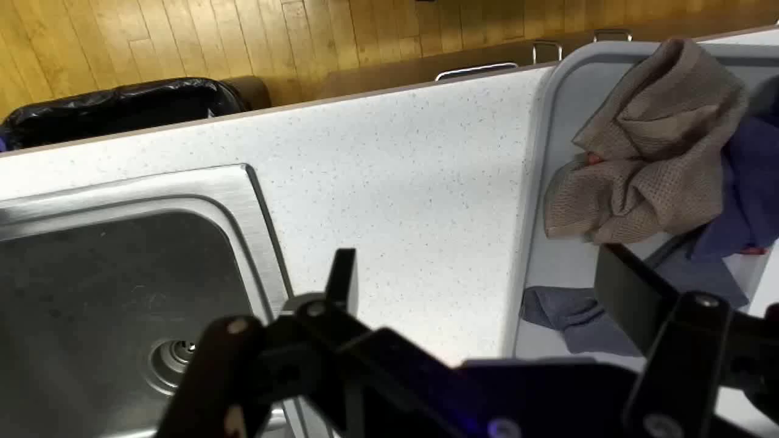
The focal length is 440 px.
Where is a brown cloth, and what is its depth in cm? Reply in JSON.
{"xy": [658, 129], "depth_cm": 43.4}
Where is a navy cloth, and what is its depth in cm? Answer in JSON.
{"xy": [745, 229], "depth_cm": 48.2}
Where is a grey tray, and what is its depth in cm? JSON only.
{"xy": [585, 76], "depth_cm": 43.5}
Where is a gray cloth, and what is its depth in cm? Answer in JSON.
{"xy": [563, 309], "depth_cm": 51.4}
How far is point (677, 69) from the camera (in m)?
0.406
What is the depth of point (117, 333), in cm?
64.7
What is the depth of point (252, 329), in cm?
10.5
